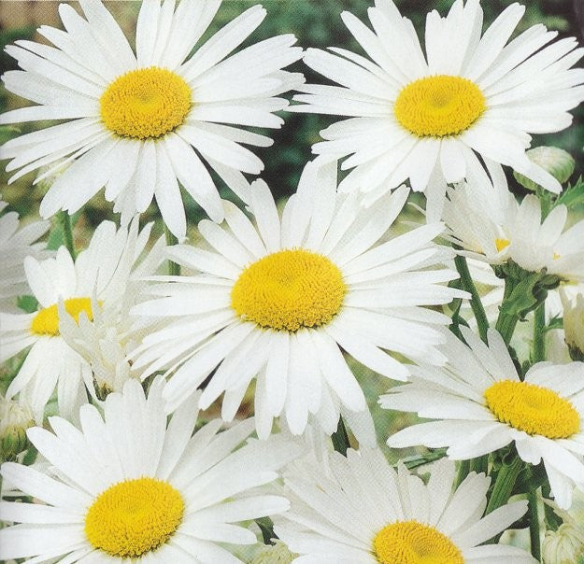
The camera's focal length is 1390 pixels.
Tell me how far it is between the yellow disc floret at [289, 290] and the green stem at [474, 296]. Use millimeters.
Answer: approximately 52 mm
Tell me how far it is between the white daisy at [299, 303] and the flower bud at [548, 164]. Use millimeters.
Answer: approximately 76 mm
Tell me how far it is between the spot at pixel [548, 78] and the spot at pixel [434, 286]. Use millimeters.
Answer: approximately 62 mm
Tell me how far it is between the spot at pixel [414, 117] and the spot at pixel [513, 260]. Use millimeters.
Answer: approximately 44 mm
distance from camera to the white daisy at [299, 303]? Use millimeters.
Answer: approximately 331 mm
